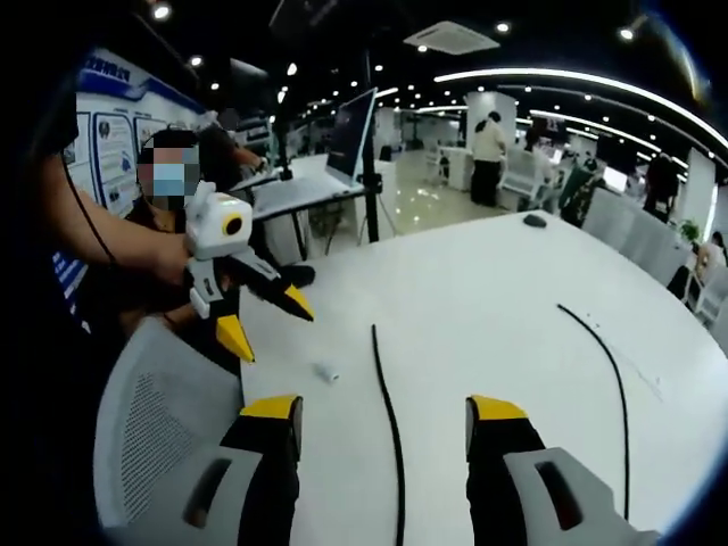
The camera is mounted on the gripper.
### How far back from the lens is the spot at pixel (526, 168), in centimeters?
228.8 cm

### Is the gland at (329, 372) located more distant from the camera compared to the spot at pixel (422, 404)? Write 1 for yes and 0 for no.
1

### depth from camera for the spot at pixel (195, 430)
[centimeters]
17.1 cm

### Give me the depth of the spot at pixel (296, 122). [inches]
171.9 in

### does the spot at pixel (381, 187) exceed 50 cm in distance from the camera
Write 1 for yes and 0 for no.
1

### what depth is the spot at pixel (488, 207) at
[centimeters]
314.6 cm

